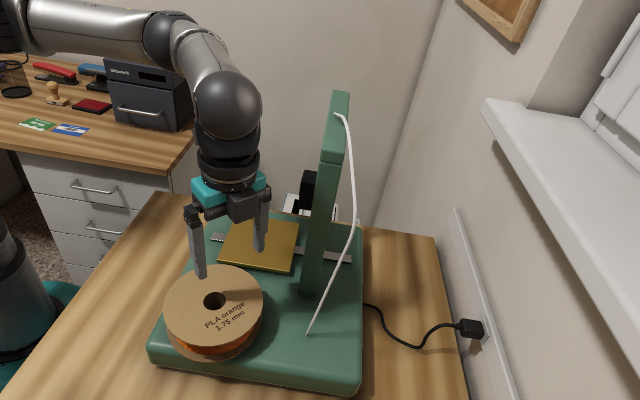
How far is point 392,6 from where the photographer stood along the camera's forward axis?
1.25 metres

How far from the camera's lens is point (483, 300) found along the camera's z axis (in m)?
0.60

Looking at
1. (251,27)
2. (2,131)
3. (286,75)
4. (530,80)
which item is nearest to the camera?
(530,80)

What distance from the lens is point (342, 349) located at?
55.3 centimetres

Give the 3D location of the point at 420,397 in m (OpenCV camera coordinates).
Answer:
(0.158, 0.311, 0.573)

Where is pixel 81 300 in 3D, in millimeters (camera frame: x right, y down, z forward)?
(-407, 172, 621)

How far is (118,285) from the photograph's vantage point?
0.65 metres

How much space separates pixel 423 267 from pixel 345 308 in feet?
0.86

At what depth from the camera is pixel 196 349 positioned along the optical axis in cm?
50.0

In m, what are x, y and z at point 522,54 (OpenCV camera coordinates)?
(0.351, -0.252, 0.631)

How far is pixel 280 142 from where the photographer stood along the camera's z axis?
1619mm

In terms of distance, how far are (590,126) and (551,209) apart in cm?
26.6

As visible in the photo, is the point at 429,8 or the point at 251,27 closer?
the point at 429,8

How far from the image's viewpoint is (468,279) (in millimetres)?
664

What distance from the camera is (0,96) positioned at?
46.57 inches

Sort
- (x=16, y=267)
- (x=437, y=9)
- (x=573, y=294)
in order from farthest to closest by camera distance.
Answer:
(x=437, y=9)
(x=16, y=267)
(x=573, y=294)

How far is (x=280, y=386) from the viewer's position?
1.826 feet

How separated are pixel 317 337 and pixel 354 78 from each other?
3.613ft

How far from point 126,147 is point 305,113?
0.71 m

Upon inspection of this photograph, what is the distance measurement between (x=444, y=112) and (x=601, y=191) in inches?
25.22

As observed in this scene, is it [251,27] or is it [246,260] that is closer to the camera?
[246,260]

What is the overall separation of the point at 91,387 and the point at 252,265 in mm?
284

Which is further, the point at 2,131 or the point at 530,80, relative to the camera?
the point at 2,131
